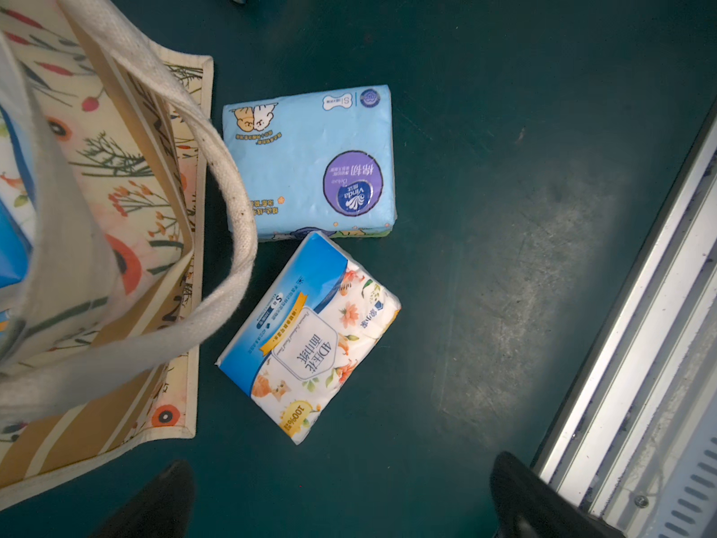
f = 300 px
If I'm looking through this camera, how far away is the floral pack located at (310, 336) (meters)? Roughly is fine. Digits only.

0.22

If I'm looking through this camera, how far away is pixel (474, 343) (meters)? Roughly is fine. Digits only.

0.28

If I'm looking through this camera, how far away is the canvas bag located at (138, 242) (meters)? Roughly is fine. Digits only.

0.14

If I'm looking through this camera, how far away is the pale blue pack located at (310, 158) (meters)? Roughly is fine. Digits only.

0.24

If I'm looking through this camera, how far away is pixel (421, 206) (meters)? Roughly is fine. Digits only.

0.29

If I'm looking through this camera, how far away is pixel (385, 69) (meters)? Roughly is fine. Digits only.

0.29

